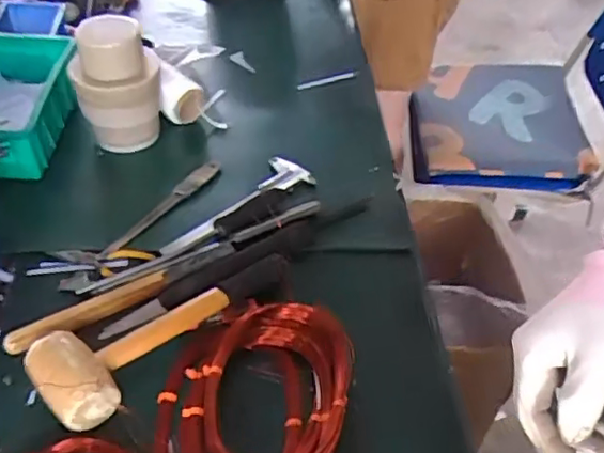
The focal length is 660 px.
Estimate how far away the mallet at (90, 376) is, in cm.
63.9
